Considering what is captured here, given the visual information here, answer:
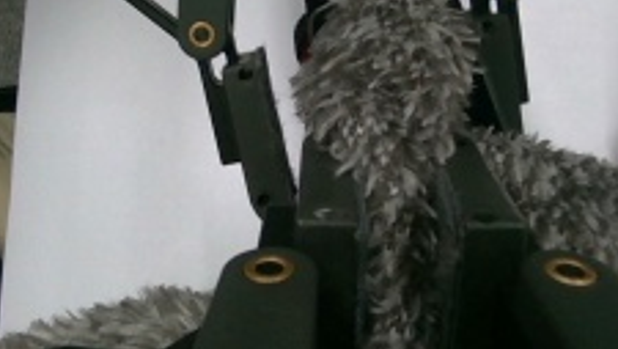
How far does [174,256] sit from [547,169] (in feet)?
0.598

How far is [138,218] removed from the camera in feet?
0.855

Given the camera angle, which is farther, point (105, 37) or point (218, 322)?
point (105, 37)

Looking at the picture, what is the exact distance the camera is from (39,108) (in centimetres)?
28.2

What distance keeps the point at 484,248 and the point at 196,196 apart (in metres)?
0.203

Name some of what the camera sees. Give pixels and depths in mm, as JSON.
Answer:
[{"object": "cloth", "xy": [380, 75], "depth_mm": 93}]

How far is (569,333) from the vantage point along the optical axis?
2.41 inches

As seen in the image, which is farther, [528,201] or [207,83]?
[207,83]

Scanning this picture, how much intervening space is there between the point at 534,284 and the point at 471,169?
22mm

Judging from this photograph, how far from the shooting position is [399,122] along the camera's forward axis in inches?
3.55

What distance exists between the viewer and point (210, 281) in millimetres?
249

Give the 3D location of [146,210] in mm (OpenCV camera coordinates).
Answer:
(-70, 15, 262)

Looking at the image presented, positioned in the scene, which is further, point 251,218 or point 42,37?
point 42,37

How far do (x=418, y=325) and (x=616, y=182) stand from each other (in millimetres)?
47

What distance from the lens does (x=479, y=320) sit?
0.078m

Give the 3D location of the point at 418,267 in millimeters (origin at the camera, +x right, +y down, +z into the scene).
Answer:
(16, 13, 86)

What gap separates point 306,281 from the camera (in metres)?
0.070

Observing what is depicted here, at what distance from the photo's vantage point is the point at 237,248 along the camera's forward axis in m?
0.255
